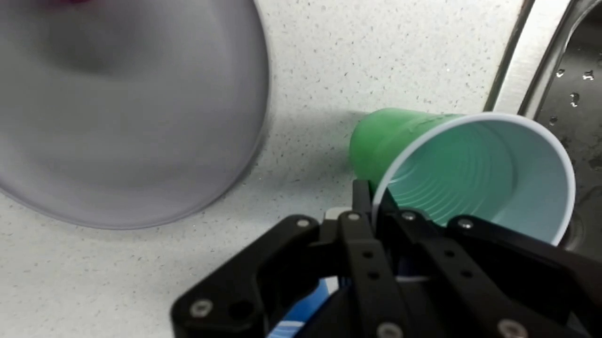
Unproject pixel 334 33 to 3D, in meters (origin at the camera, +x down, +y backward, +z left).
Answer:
(-0.101, -0.263, -0.023)

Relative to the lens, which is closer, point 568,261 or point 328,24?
point 568,261

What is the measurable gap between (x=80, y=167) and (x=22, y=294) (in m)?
0.16

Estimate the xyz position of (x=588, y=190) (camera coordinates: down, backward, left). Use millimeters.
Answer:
(23, -311, -257)

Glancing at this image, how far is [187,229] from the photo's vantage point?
31.8 centimetres

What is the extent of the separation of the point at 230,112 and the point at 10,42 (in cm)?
16.7

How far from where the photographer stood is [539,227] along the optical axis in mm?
166

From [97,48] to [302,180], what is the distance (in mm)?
190

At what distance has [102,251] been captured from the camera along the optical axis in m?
0.32

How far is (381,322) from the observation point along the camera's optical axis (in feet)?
0.23

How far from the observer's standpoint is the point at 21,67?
10.29 inches

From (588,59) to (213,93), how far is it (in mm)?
298

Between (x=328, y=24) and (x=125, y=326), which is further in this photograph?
(x=125, y=326)

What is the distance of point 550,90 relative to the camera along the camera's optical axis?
280 millimetres

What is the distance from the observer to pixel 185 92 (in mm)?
271

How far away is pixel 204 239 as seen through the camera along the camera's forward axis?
1.055 feet

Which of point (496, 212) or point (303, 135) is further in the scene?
point (303, 135)
